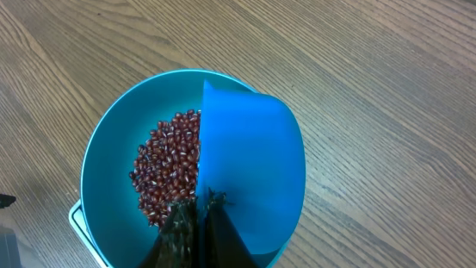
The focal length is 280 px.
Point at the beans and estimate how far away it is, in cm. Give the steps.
Position in the image: (167, 169)
Edges: (158, 226), (168, 122)
Size in the image = √((168 − 158)² + (226 − 122)²) = 104 px
Real size ≈ 9.6 cm
Distance from the camera = focal length × real size ÷ size in the image = 280 × 9.6 ÷ 104 = 25.8 cm
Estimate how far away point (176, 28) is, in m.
0.35
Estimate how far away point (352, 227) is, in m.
0.27
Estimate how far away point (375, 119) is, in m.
0.29
